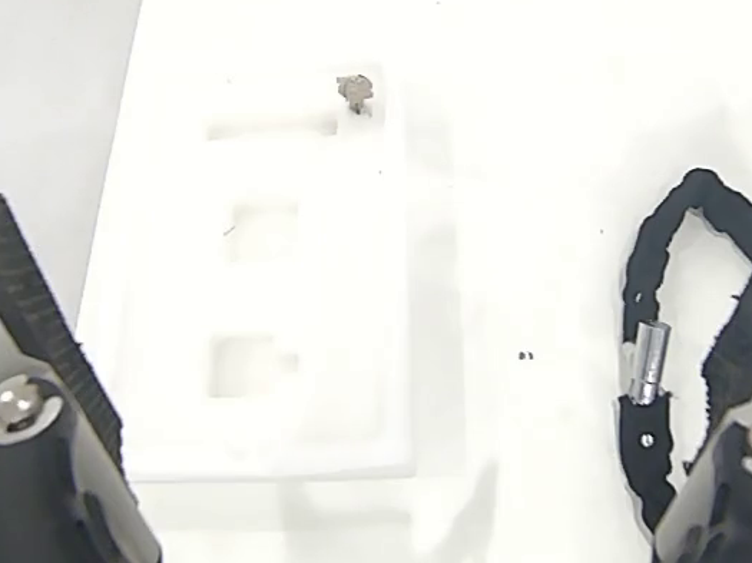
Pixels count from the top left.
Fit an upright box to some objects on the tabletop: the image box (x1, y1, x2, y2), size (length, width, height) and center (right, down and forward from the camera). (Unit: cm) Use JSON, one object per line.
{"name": "white foam tray", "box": [117, 57, 411, 481], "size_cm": [28.7, 17.5, 3.8], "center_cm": [-6.7, -1.9, 46.3]}

